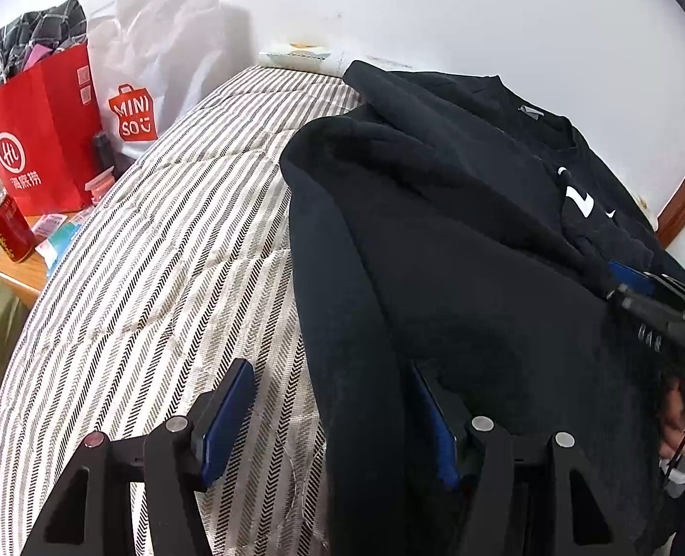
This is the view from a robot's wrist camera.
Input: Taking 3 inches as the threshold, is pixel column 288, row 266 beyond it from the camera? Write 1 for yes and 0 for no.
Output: 1
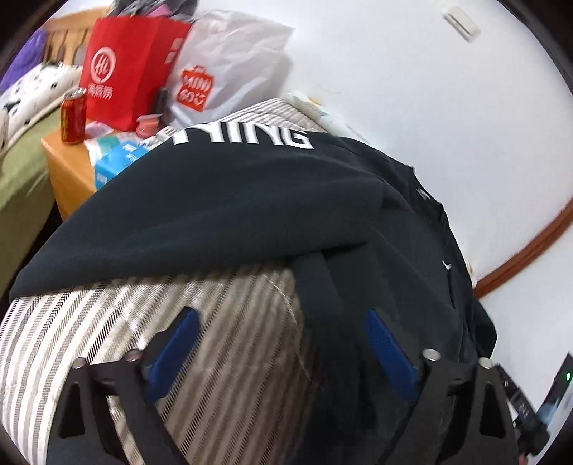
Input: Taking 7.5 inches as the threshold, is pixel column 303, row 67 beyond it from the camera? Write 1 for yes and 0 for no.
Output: 1
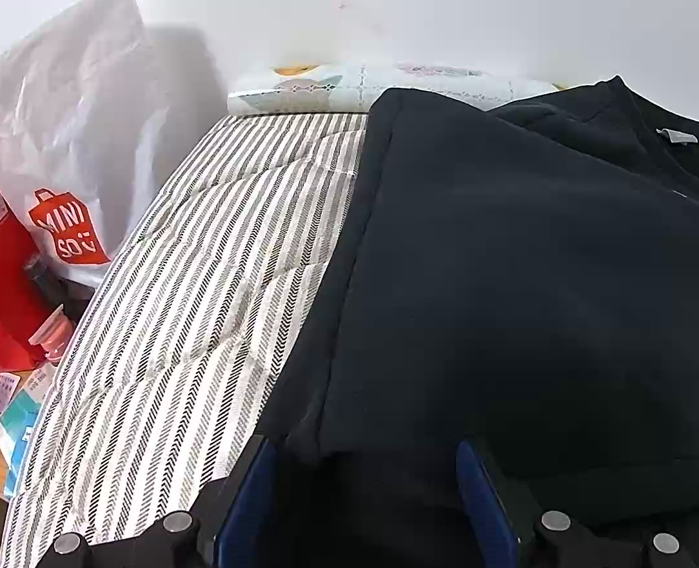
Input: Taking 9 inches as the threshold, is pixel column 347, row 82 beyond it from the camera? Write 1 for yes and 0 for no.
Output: 1
